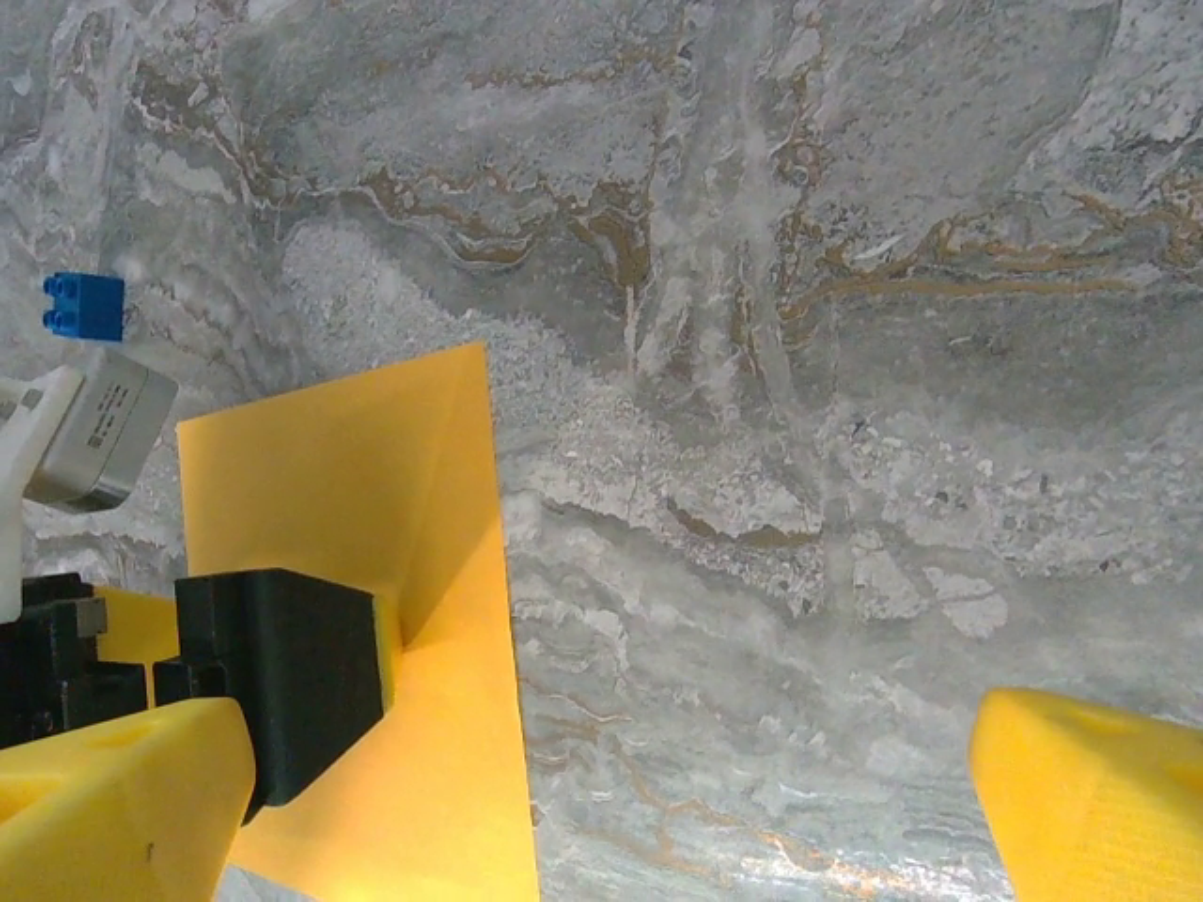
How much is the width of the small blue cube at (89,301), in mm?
The small blue cube at (89,301): about 33 mm.

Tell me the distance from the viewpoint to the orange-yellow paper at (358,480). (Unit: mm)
261 mm or so.

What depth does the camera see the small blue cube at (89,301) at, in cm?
The depth is 35.2 cm.

